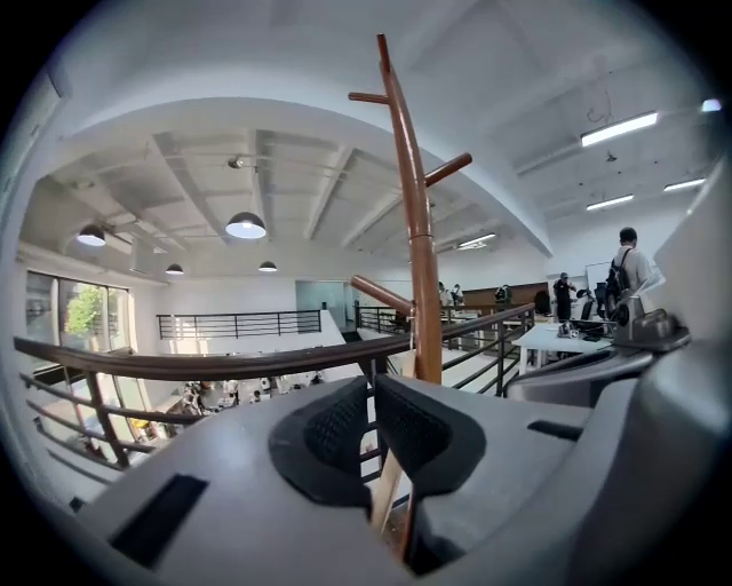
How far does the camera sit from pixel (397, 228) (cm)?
about 548.7 cm
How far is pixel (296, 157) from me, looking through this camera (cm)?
about 258.1 cm
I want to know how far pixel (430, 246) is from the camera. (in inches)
about 7.7 in
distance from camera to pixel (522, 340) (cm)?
about 120.6 cm
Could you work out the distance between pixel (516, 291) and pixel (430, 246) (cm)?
about 625.0 cm
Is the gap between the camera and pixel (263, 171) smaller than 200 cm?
no
